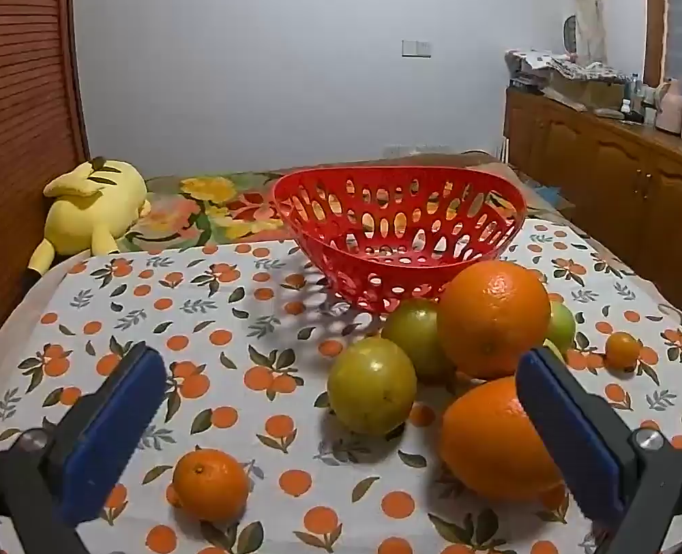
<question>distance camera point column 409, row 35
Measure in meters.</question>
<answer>1.977 m.</answer>
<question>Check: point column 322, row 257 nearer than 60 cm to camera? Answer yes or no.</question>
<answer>Yes.</answer>
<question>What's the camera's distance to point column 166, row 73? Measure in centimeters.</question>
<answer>187.3 cm.</answer>
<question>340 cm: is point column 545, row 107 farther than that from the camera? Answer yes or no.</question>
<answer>No.</answer>
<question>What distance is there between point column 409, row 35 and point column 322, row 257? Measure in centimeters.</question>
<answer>211.4 cm.</answer>
